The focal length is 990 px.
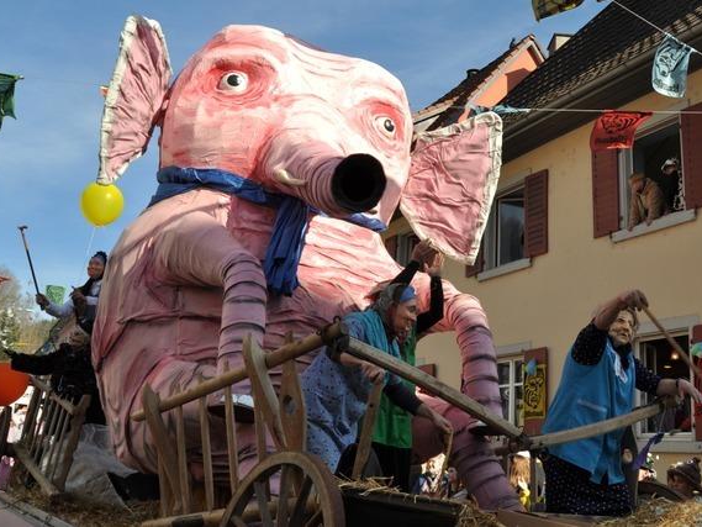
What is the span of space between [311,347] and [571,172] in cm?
897

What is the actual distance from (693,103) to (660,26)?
5.08 ft

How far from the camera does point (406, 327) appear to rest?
3535mm

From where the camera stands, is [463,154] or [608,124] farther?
[608,124]

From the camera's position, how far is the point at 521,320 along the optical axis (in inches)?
456

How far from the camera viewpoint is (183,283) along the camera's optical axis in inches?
164

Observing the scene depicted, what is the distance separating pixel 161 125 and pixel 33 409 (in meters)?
2.44

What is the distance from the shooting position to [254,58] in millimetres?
4653

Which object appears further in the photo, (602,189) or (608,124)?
(602,189)

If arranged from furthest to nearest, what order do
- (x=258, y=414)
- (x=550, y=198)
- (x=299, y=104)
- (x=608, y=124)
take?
(x=550, y=198) > (x=608, y=124) > (x=299, y=104) > (x=258, y=414)

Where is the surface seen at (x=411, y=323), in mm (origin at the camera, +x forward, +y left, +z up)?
(3565, -218, -218)

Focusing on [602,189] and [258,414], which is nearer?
[258,414]

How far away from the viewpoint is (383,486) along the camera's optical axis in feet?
8.41

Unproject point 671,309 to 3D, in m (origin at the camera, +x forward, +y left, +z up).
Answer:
(9.35, -3.05, -0.43)

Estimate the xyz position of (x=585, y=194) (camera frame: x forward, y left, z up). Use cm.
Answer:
(1085, -258, 76)

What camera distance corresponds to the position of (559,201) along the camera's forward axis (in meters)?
11.3

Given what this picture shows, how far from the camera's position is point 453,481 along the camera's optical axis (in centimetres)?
468

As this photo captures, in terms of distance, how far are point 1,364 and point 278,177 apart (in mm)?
3215

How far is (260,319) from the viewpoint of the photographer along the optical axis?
3.70 metres

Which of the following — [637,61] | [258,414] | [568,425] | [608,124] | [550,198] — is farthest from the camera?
[550,198]

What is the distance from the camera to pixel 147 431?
393 centimetres

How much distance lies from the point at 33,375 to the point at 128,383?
244 cm

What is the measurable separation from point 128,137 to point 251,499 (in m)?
2.42
